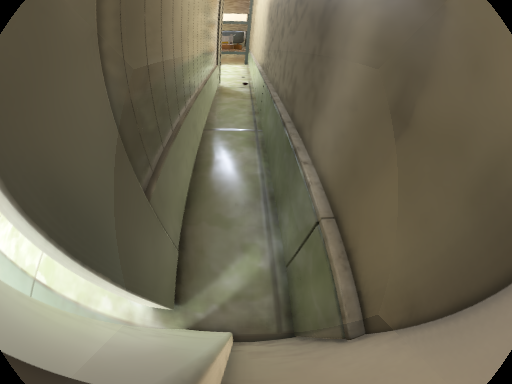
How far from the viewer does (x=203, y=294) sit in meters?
0.17

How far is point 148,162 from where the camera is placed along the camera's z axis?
5.32 inches

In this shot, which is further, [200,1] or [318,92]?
[200,1]

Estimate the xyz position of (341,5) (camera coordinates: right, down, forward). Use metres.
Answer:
(0.066, -0.144, 0.074)

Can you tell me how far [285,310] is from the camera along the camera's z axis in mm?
169

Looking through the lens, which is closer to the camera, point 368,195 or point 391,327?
point 391,327

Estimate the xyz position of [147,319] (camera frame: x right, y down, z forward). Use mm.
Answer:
(-120, 141, 140)

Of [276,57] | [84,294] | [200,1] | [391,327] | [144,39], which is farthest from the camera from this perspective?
[276,57]

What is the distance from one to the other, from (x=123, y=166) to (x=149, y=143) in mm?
58

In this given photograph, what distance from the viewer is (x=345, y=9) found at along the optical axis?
7.2 cm

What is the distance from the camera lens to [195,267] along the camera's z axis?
194 mm

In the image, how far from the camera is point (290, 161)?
0.20m

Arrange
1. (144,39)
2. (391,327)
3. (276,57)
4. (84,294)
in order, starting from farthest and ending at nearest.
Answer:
(276,57) → (84,294) → (144,39) → (391,327)

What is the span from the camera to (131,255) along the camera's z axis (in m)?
0.09

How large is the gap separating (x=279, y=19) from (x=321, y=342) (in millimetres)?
491

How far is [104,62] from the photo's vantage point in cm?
5.5

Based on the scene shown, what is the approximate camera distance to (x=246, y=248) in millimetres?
218

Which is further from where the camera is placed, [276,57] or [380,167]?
[276,57]

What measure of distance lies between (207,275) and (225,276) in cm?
2.1

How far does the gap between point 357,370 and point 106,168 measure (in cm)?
12.6

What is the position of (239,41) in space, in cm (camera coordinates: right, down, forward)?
(-23.0, -210.0, 191.0)

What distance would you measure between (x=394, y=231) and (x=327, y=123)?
100mm

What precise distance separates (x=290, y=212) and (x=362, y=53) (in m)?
0.16
